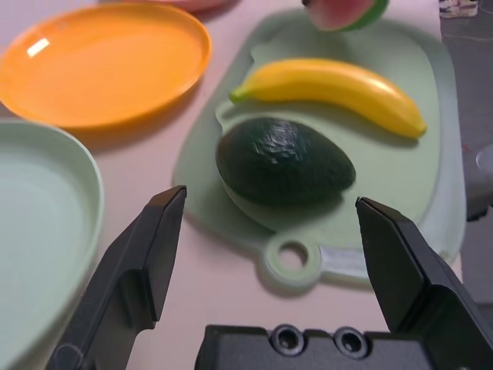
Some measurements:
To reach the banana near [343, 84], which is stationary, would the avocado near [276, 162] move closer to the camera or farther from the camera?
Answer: farther
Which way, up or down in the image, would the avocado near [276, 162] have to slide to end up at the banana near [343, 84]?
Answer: up
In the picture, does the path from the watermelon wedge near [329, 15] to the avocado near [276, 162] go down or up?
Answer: down
